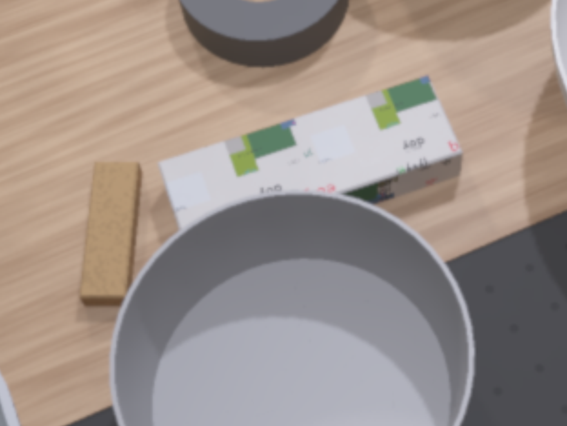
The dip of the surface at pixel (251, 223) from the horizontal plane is 87°.
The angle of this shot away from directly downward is 26°.
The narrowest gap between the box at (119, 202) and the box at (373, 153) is 0.009 m.
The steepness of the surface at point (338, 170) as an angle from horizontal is 0°.
